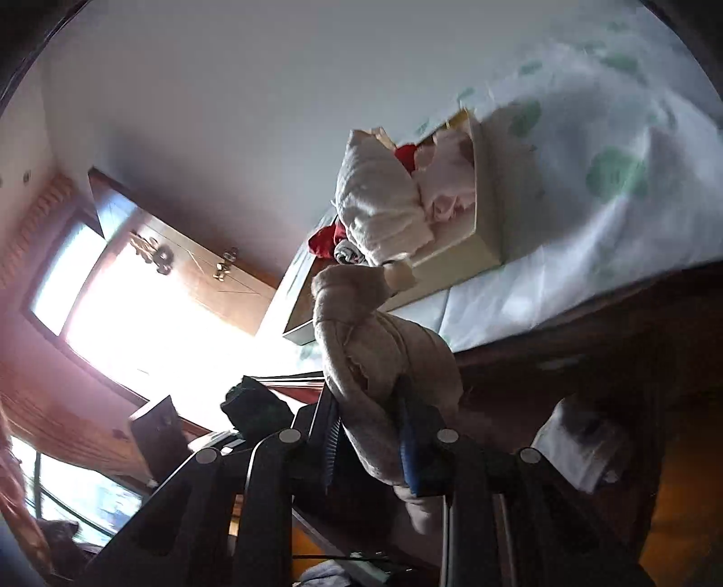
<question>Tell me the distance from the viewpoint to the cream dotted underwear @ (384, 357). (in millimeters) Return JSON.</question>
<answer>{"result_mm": 109}</answer>
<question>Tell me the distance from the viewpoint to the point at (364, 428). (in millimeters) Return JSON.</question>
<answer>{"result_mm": 96}</answer>
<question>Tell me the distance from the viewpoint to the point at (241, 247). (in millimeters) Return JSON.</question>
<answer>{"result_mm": 1086}</answer>
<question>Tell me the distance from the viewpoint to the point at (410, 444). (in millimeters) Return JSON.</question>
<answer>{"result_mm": 74}</answer>
